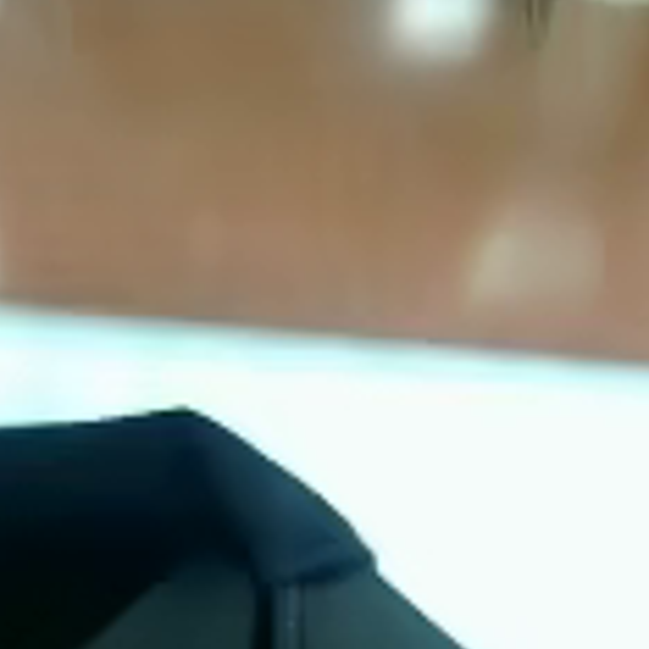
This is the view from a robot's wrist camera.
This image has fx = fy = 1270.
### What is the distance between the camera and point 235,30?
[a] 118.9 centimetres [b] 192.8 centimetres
a

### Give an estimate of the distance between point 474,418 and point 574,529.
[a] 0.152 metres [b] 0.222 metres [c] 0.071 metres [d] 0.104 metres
d

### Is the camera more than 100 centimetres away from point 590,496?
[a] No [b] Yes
a

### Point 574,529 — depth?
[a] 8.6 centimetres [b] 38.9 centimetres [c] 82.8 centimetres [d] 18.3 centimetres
c

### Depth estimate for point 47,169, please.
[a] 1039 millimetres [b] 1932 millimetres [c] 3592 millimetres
a

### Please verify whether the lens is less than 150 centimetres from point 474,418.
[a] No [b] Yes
b

